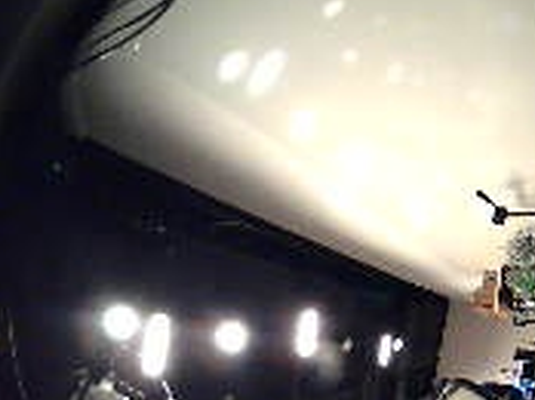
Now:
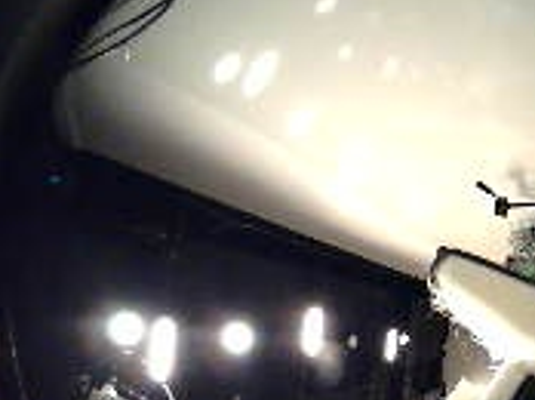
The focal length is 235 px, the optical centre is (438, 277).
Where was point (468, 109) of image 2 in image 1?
[470, 118]
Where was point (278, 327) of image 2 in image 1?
[274, 328]
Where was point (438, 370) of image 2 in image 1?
[432, 376]
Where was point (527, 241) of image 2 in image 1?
[523, 250]
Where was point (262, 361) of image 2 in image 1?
[257, 361]
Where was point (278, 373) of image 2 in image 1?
[272, 373]
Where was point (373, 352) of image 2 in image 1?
[367, 356]
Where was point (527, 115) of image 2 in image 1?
[527, 125]
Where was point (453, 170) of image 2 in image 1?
[453, 178]
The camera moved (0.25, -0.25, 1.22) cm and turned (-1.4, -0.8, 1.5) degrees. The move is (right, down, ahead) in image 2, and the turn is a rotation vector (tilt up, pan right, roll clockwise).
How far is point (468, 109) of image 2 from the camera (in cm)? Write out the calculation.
Match in image 1: (470, 118)
Lens distortion: too large to triangulate
Depth ≈ 72.7 cm
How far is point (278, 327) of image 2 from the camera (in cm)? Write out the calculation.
Match in image 1: (274, 328)
Lens distortion: too large to triangulate
Depth ≈ 267.8 cm
